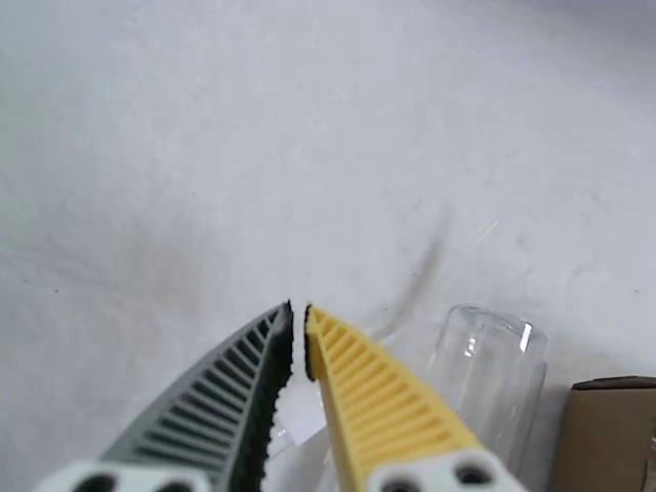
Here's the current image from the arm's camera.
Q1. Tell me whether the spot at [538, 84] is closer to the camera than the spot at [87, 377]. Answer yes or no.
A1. No.

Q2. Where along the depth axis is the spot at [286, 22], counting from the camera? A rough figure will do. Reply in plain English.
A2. Depth: 279 mm.

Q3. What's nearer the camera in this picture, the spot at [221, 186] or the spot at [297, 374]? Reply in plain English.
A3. Pretty sure it's the spot at [297, 374].

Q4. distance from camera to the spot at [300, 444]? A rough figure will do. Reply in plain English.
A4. Somewhere near 188 mm.

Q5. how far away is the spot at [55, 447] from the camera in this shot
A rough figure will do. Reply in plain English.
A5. Around 177 mm.

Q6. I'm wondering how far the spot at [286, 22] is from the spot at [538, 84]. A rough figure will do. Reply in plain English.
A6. Just about 160 mm.

